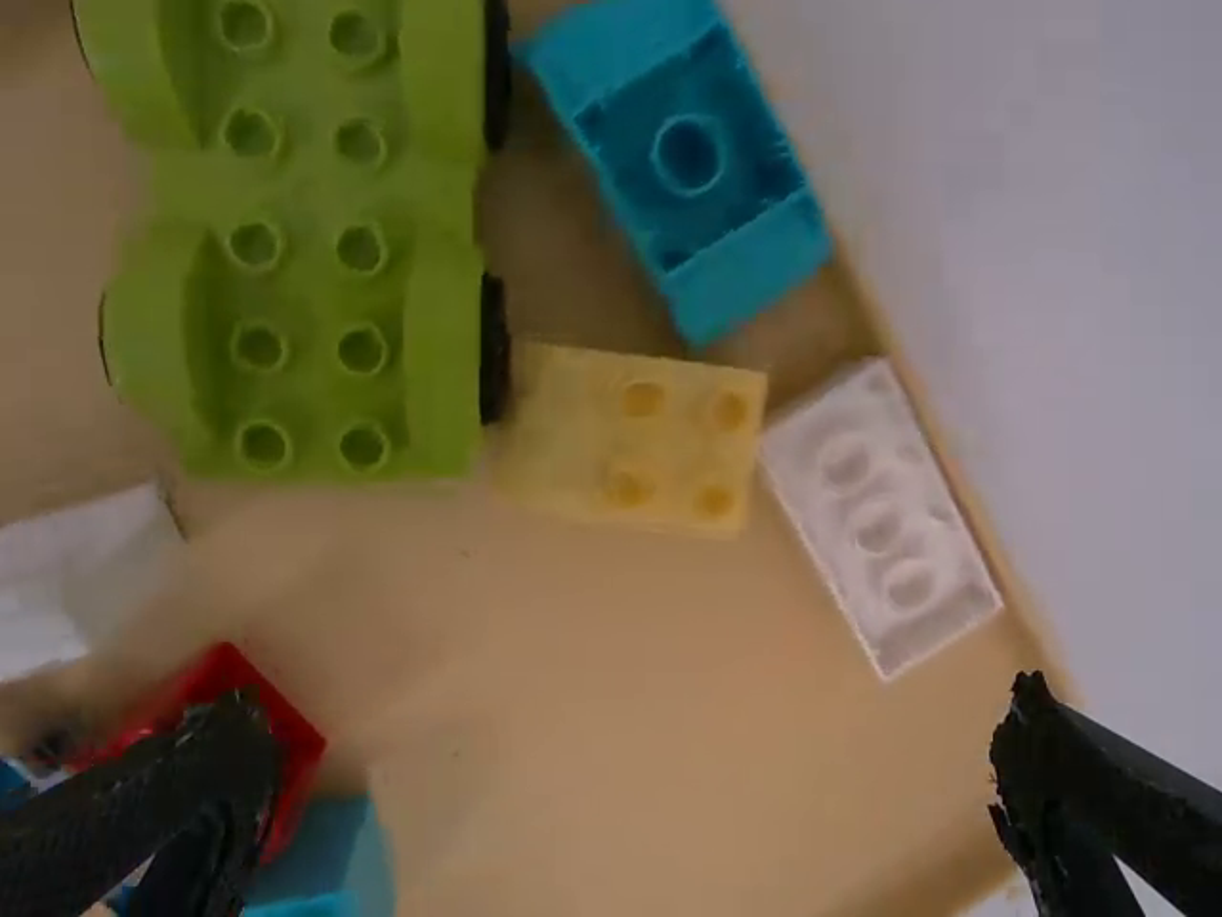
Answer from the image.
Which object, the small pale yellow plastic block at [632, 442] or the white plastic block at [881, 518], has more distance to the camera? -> white plastic block
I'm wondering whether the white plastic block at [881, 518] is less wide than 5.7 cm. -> Yep.
